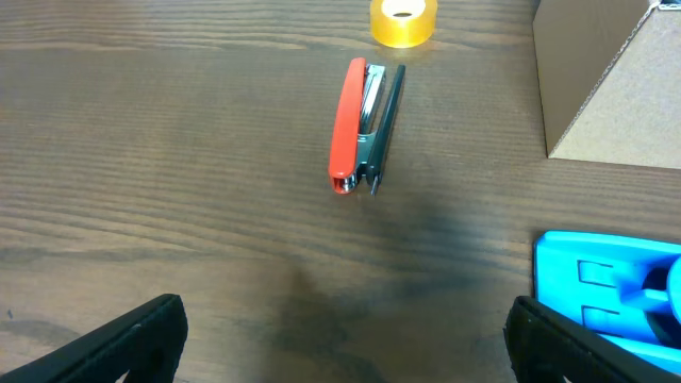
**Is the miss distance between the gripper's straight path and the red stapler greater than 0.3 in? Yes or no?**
Yes

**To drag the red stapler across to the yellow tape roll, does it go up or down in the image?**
Up

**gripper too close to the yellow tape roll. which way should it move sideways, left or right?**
Left

